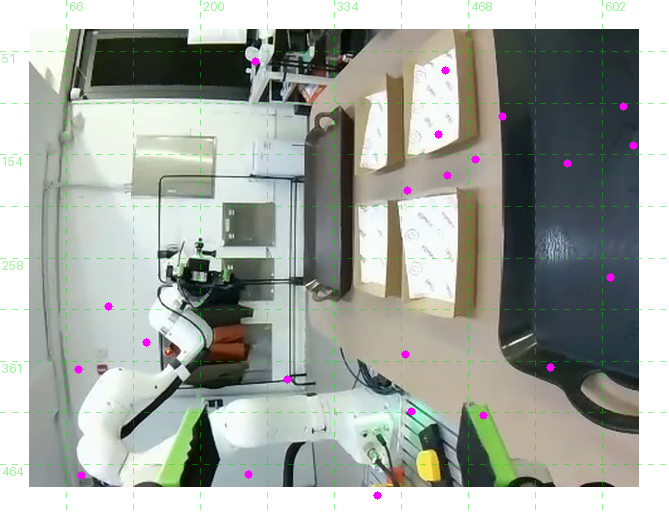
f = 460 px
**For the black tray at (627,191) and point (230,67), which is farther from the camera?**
point (230,67)

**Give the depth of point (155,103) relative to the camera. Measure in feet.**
12.9

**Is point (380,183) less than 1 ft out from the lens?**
No

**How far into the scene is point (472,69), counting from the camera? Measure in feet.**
1.6

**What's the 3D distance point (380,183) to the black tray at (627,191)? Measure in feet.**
1.6

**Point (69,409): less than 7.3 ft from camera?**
No

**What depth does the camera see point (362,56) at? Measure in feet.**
2.7

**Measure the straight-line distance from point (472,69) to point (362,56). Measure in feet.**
1.3

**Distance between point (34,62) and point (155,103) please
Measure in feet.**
4.1

